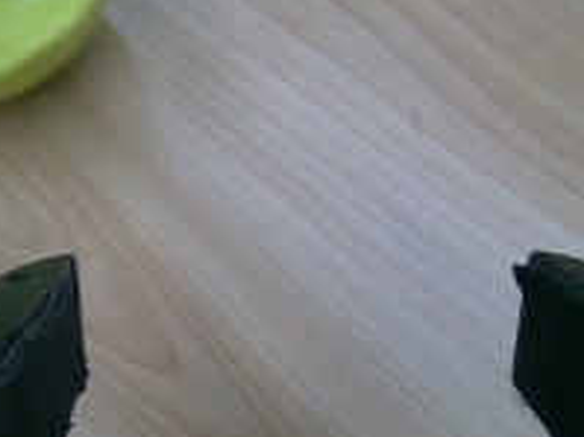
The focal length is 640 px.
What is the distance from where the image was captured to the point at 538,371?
0.095 metres

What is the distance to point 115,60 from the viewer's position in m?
0.192

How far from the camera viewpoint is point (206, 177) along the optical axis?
0.183 meters

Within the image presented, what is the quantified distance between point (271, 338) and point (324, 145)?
0.059 metres

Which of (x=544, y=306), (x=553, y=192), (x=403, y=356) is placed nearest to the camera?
(x=544, y=306)

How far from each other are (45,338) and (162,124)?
116mm

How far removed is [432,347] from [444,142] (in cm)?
6.2

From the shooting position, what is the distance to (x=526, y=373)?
0.098m

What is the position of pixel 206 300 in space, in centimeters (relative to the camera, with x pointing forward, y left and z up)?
(17.1, 2.3, -2.2)

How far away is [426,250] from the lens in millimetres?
183

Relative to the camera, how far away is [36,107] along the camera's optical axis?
18.4 centimetres

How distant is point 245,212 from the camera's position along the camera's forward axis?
0.181m

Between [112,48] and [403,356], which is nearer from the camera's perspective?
[403,356]

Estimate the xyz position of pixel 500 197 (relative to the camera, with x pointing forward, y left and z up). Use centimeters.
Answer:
(19.1, -6.0, 0.6)

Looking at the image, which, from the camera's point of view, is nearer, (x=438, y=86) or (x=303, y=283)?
(x=303, y=283)

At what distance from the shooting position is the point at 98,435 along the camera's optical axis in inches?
6.16

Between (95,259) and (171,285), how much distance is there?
0.022 m

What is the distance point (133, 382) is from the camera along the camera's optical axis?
6.38 inches

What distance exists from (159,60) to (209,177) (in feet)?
0.136

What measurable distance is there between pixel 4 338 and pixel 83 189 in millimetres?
113

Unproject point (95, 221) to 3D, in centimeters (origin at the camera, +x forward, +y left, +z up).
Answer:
(17.5, 5.5, -0.1)

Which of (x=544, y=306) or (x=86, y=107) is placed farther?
(x=86, y=107)

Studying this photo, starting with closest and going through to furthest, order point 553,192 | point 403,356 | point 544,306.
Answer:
point 544,306, point 403,356, point 553,192
